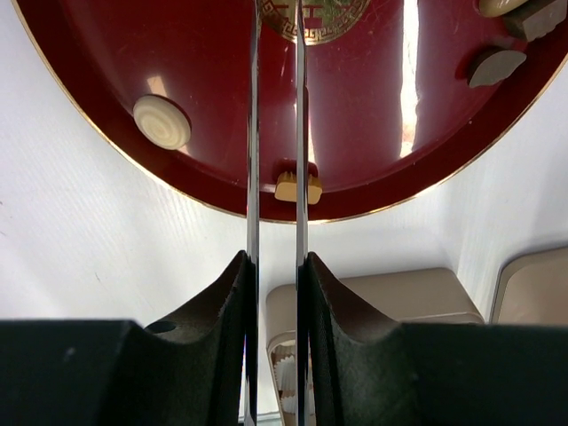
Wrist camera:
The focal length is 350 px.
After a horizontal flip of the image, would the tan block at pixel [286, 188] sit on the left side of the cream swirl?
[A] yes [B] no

[A]

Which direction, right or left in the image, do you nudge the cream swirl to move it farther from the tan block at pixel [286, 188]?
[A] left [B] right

[A]

